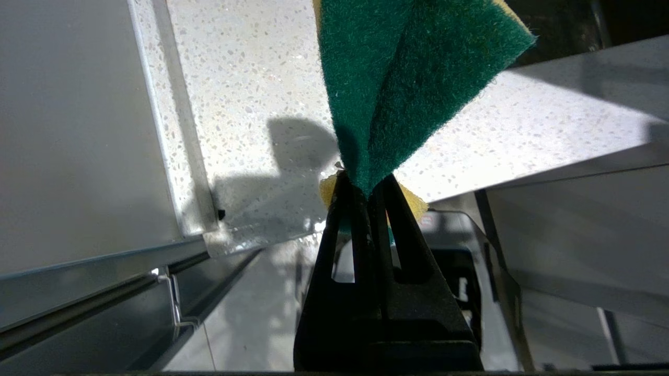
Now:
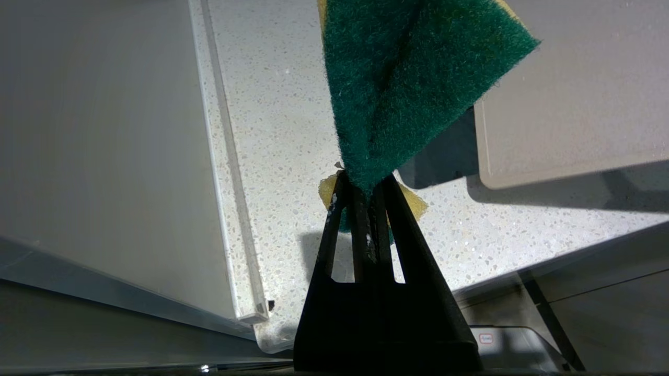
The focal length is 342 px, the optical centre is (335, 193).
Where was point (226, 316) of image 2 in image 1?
[171, 237]
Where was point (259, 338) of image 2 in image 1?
[209, 247]
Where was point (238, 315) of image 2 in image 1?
[185, 233]
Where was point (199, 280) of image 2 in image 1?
[131, 212]
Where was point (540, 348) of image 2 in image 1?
[470, 229]
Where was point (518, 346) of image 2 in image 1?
[451, 227]
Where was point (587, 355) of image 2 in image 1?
[506, 235]
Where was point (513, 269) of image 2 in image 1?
[473, 189]
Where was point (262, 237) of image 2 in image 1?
[209, 139]
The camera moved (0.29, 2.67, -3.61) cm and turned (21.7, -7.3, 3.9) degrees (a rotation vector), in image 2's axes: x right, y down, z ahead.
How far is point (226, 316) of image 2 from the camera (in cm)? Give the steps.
In image 1: (171, 237)
Lens distortion: small
With the camera's turn undone = (171, 237) rotated by (-21.7, 7.3, -3.9) degrees = (212, 387)
Shift in y = 387 - 316 = 71 px
Pixels from centre = 387 - 193 = 194 px
Depth = (focal length × move down - pixels from centre × move ahead) / shift = (342 × 2.67 - 194 × (-3.61)) / 71 = (913.14 - (-700.34)) / 71 = 1613.48 / 71 = 22.7 cm
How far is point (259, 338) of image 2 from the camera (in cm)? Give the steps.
In image 1: (209, 247)
Lens distortion: small
With the camera's turn undone = (209, 247) rotated by (-21.7, 7.3, -3.9) degrees = (251, 399)
Shift in y = 399 - 338 = 61 px
Pixels from centre = 399 - 193 = 206 px
Depth = (focal length × move down - pixels from centre × move ahead) / shift = (342 × 2.67 - 206 × (-3.61)) / 61 = (913.14 - (-743.66)) / 61 = 1656.8 / 61 = 27.2 cm
